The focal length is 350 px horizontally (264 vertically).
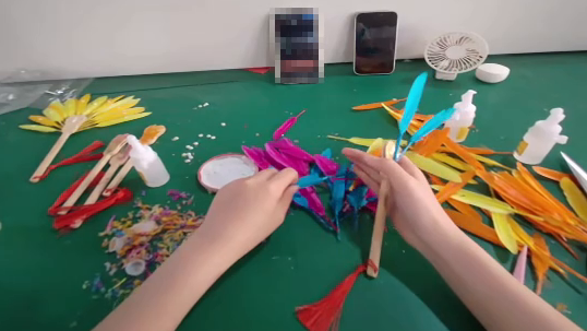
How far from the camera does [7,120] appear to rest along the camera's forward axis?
0.591m

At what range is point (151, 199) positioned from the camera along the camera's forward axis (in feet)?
1.430

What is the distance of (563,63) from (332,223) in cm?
61.7

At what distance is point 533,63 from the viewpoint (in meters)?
0.636

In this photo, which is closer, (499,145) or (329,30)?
(499,145)

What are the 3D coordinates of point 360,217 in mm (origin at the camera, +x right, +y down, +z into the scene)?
(68, 68, 396)

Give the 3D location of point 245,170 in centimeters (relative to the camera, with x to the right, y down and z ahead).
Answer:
(-6.1, 0.8, 46.4)

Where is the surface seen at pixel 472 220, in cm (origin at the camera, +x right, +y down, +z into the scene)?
(17.8, 6.8, 39.0)

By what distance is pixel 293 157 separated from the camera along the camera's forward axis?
1.527 feet

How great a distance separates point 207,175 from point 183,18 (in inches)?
16.14

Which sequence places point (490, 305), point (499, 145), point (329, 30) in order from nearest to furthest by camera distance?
point (490, 305)
point (499, 145)
point (329, 30)

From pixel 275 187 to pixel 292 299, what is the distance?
12.0cm

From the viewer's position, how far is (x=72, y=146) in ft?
1.696

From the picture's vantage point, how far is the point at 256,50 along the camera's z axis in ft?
2.090

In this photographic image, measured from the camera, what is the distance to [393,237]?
38.5 cm

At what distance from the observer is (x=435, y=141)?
467 millimetres

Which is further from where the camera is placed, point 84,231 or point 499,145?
point 499,145

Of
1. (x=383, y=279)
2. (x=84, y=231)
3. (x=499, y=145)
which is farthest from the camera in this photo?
(x=499, y=145)

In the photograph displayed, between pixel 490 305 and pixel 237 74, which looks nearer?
pixel 490 305

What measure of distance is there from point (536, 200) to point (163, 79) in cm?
63.9

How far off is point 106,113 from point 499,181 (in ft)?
1.901

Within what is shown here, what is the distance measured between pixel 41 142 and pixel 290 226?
436 millimetres

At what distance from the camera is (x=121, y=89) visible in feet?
2.115
